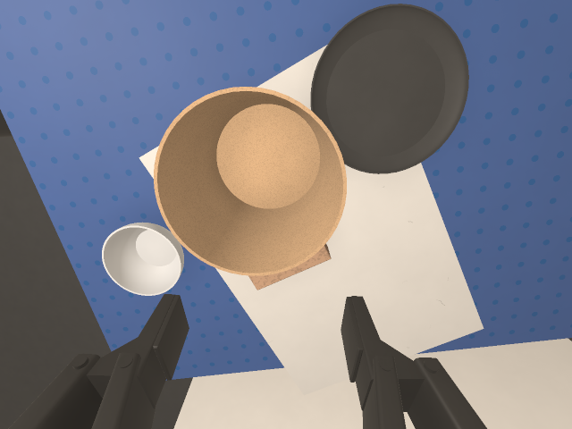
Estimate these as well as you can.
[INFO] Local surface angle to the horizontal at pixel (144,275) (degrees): 57
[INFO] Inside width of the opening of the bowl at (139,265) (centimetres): 8.5
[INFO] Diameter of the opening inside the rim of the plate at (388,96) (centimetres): 15.3
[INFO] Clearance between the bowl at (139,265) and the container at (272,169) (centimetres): 7.5
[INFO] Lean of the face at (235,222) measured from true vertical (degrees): 0
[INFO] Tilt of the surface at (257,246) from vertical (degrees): 0
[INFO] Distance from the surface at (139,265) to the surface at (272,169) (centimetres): 20.8
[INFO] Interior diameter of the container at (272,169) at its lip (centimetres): 11.6
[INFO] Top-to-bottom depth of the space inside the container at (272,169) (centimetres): 14.4
